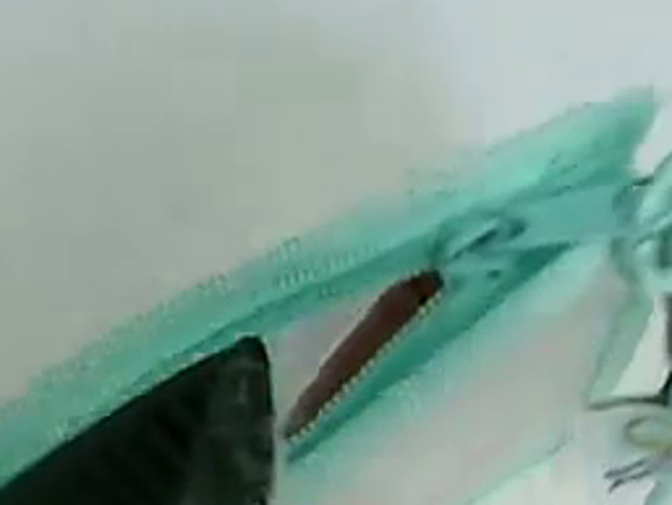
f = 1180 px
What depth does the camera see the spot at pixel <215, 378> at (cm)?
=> 12.7 centimetres
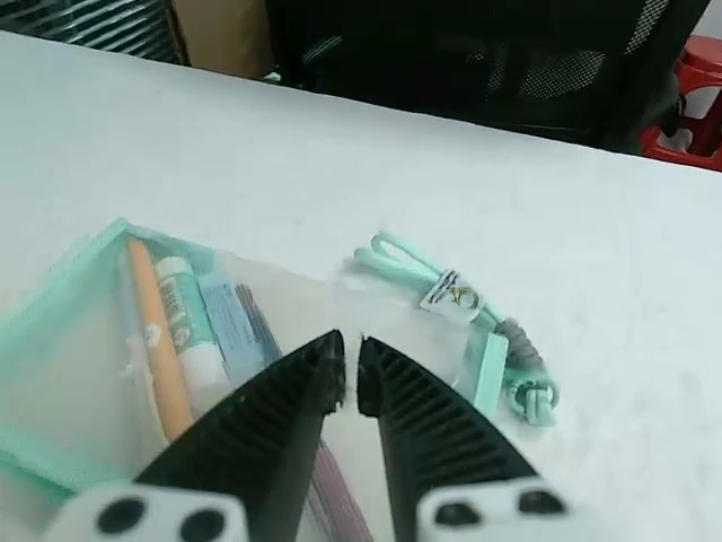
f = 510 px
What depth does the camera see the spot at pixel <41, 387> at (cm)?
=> 22.9 centimetres
